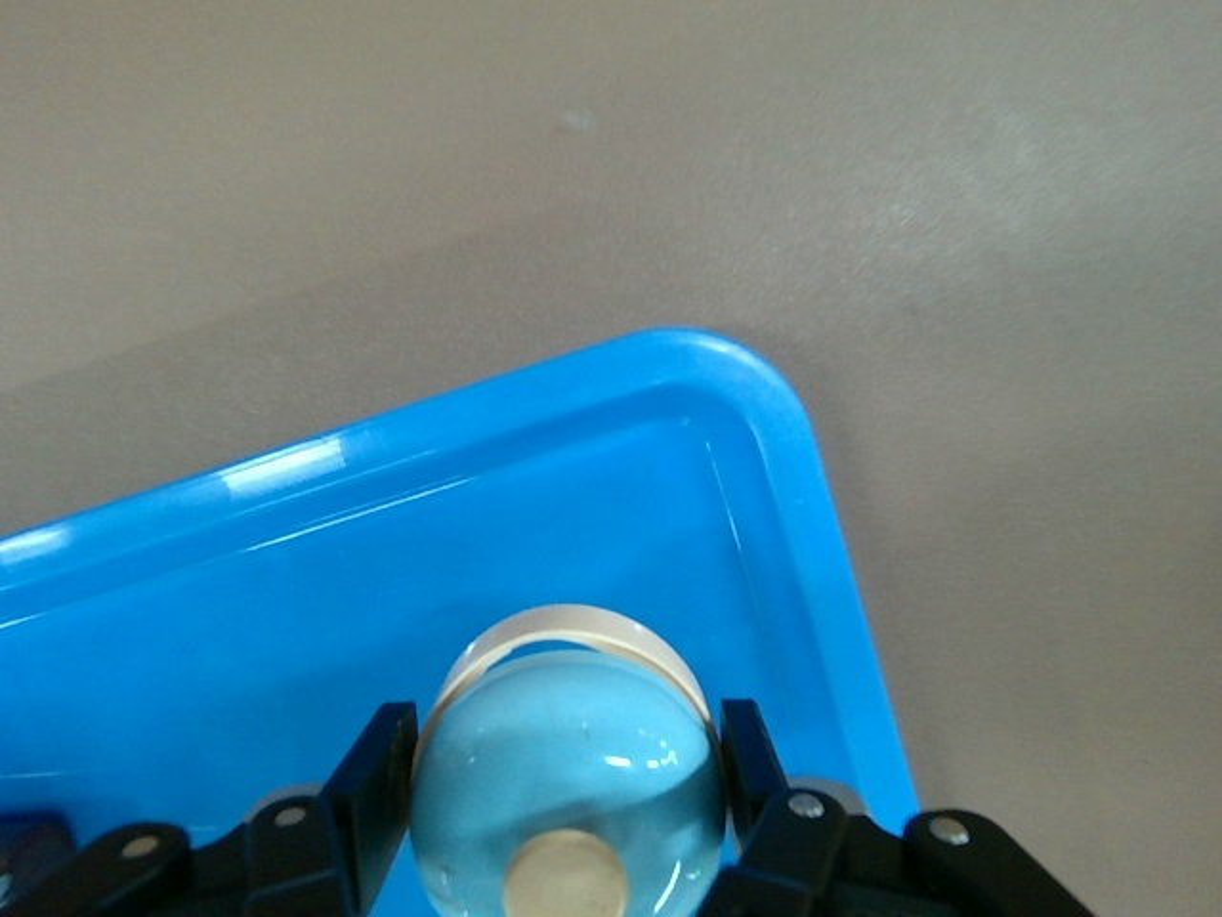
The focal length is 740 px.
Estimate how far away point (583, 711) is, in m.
0.124
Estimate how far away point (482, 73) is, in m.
0.207
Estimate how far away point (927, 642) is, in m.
0.223
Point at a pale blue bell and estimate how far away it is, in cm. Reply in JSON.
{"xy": [568, 774], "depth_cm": 11.9}
